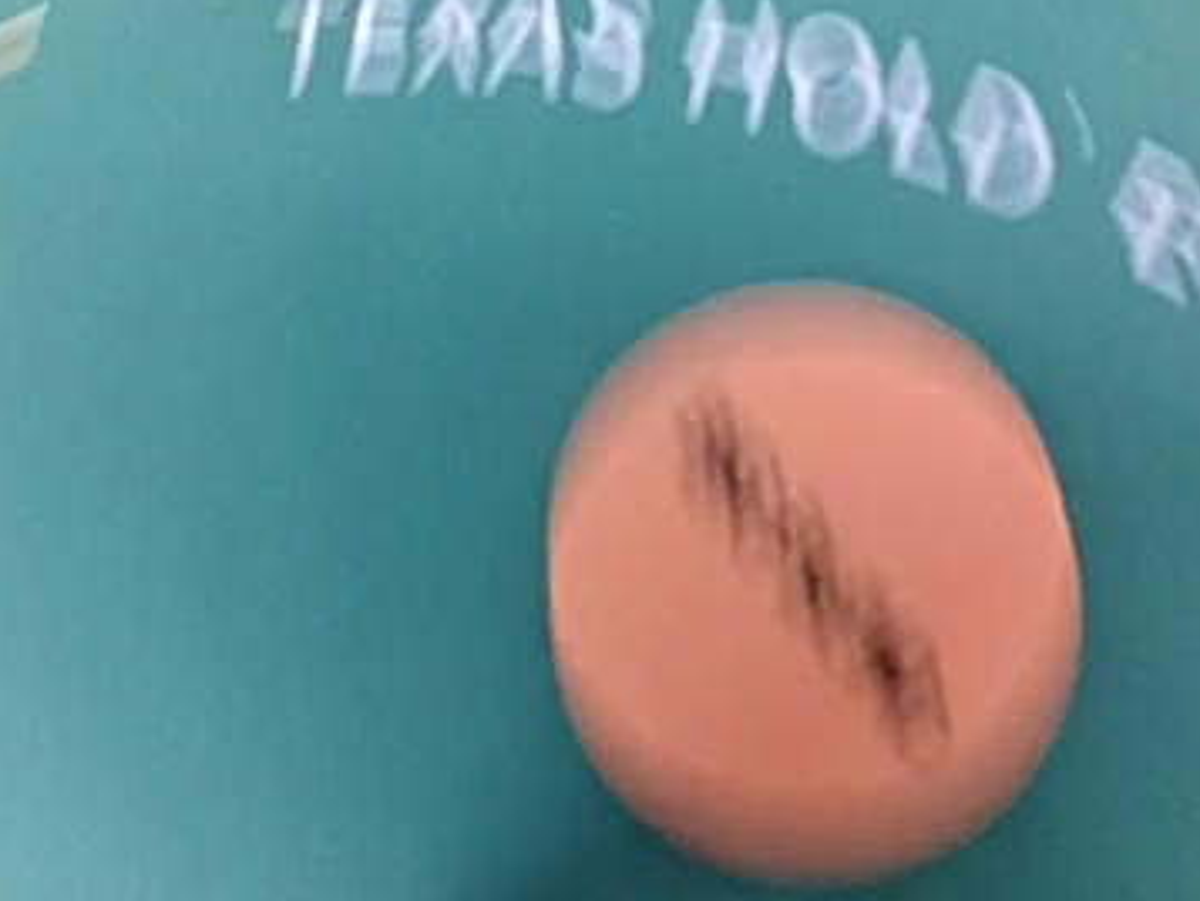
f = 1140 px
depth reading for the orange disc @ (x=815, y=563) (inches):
4.2
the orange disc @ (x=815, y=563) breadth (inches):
2.0
